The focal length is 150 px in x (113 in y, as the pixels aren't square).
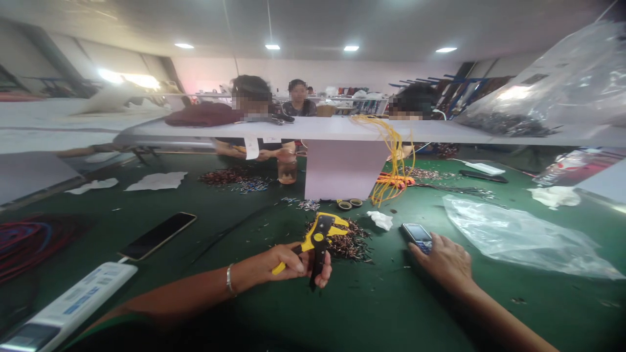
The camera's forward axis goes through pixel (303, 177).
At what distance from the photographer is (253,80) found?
693mm

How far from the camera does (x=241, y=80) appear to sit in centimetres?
66.3

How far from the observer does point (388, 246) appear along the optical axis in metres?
0.418

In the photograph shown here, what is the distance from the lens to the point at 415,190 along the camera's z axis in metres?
0.665

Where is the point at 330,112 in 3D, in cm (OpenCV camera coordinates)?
(37.1, -119.2, 213.4)

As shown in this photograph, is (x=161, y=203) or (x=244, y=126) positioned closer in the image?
(x=244, y=126)

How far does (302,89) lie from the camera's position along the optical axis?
1445 mm

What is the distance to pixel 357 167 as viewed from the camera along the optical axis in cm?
50.7

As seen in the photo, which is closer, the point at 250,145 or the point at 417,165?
the point at 250,145

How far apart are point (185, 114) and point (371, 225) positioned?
0.597 m

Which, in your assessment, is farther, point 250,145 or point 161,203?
point 161,203

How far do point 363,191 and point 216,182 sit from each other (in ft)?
2.029

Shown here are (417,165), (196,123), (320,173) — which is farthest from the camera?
(417,165)

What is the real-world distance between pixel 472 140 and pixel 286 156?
0.487 m

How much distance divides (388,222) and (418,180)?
0.411 m

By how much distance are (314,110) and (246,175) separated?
4.086 ft

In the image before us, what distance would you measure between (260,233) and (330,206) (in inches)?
9.97

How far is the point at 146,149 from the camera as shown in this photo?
879mm

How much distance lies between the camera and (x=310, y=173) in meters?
0.496

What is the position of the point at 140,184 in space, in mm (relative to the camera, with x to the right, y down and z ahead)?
(-703, 38, 669)

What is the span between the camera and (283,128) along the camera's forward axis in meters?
0.327

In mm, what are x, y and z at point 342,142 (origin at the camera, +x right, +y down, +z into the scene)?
(111, -134, 444)

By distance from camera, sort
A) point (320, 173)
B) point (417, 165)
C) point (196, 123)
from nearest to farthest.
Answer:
point (196, 123) → point (320, 173) → point (417, 165)
